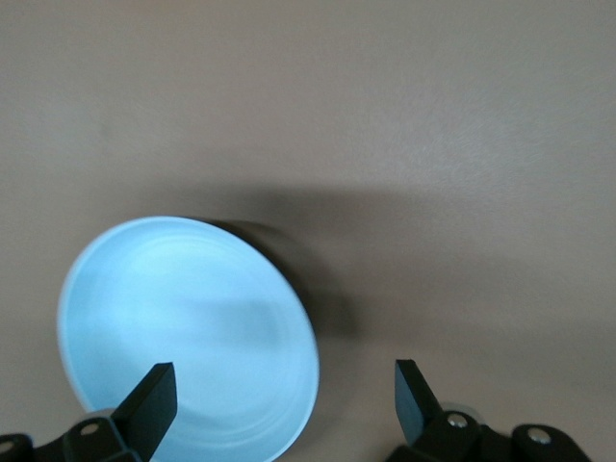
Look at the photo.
How far left or right should I steer the arm to line up with the blue plate @ (x=183, y=337)? Give it in cm. A rough figure will do. Reply in plain English.
Best guess: 8 cm to the left.

How far should the end effector advance along its axis to be level with the blue plate @ (x=183, y=337)? Give it in cm. A rough figure will do. Reply in plain English.
Still 12 cm.

